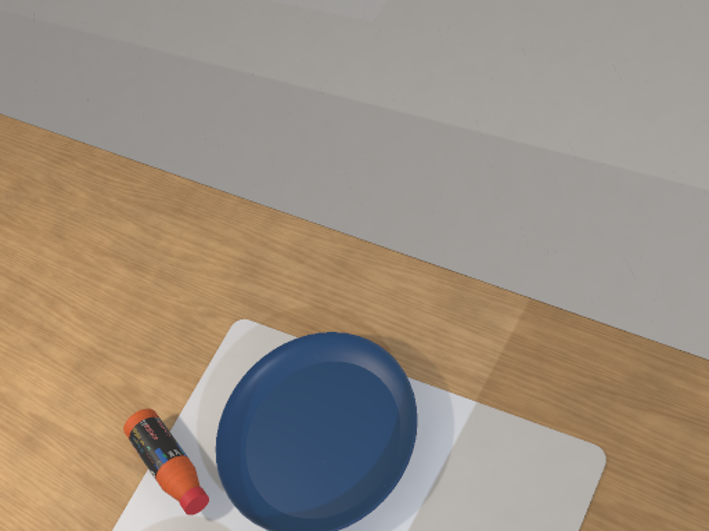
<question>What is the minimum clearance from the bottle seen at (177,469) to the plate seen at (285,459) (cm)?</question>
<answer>2.2</answer>
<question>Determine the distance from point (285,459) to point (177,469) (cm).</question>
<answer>12.1</answer>
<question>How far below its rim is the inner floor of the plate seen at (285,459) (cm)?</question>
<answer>2.5</answer>
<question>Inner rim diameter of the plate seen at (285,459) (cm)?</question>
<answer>23.4</answer>
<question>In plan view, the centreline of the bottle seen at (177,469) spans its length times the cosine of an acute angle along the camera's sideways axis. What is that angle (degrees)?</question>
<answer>52</answer>
